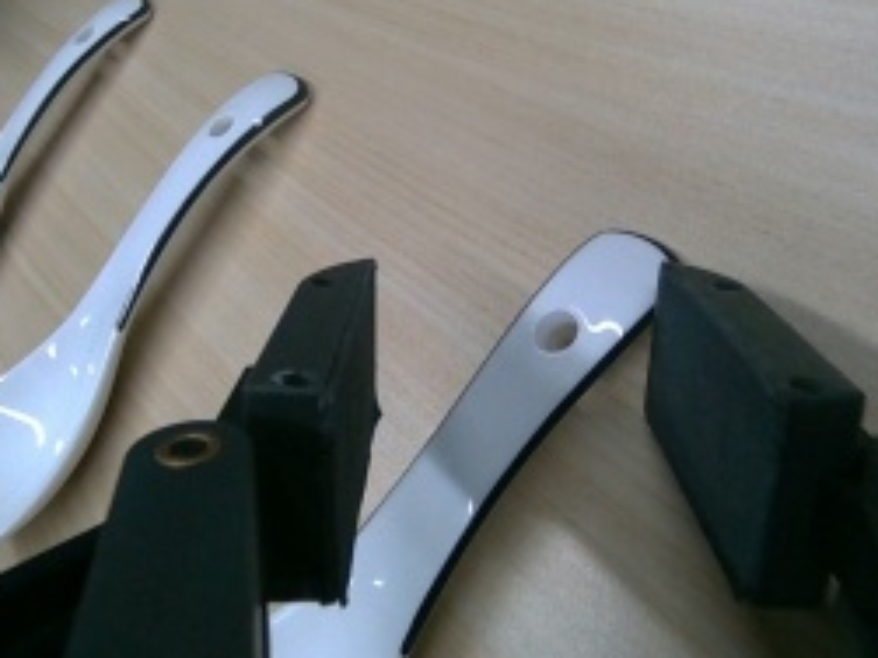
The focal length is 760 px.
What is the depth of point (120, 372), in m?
0.178
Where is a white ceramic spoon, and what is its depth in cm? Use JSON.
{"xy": [334, 642], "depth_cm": 11.2}
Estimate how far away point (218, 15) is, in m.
0.210
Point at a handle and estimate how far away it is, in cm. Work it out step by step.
Pixel: (267, 99)
Opposite edges: (91, 314), (285, 75)
Apparent size = √((285 - 91)² + (314 - 75)²) = 308 px
Physical size ≈ 7.0 cm
Depth = focal length · physical size / apparent size = 760 · 7.0 / 308 = 17.3 cm
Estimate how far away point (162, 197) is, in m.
0.171
